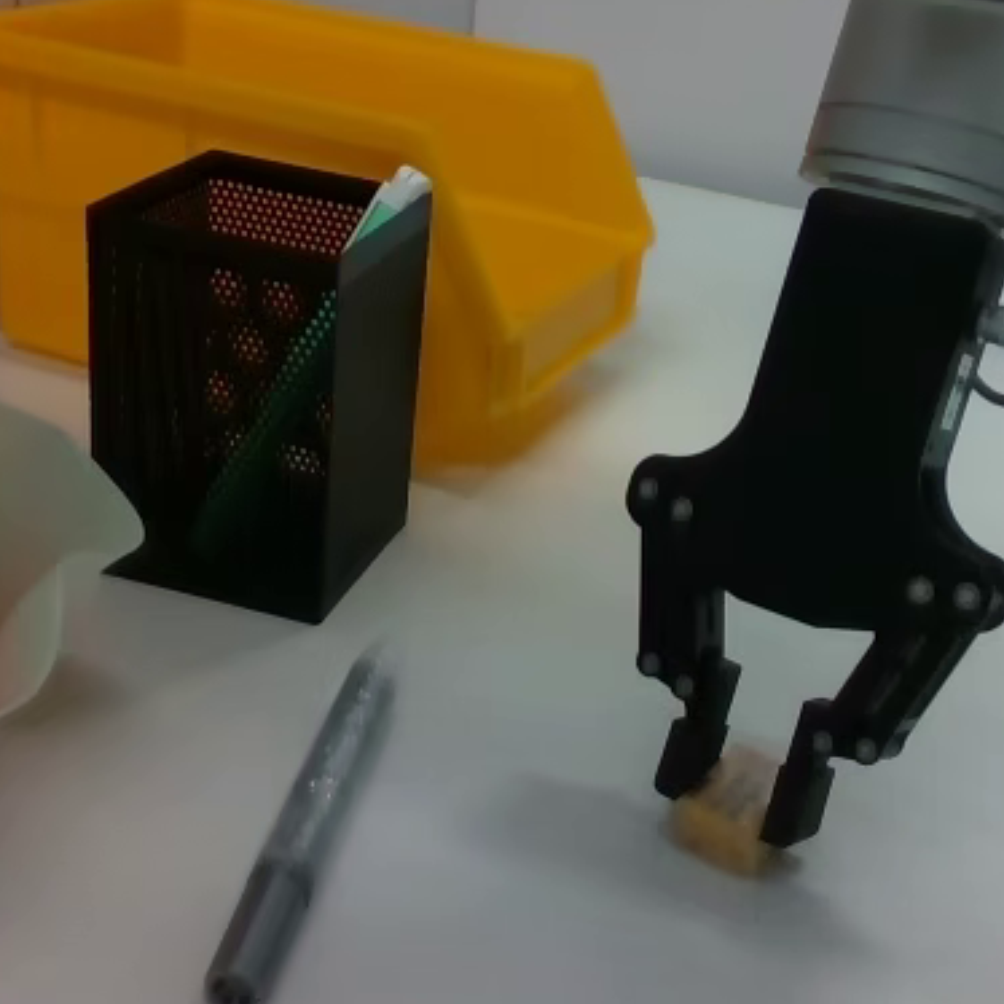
Take the pen holder at x=253, y=342 as the reference point: in the frame, is the tiny tan eraser up or down from it? Answer: down
Is the width of the pen holder at x=253, y=342 under 70 mm? Answer: No
Toward the pen holder at x=253, y=342: must the tiny tan eraser shift left or right in the frame? Answer: left
